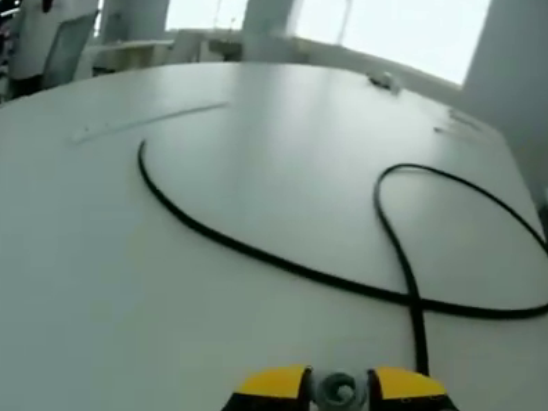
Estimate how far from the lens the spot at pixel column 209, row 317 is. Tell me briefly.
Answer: Close to 14.9 centimeters.
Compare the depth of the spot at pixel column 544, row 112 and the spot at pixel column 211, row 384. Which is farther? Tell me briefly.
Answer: It would be the spot at pixel column 544, row 112.
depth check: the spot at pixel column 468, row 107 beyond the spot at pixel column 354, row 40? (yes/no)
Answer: no
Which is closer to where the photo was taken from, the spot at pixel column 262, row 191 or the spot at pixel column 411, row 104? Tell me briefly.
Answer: The spot at pixel column 262, row 191, I think.
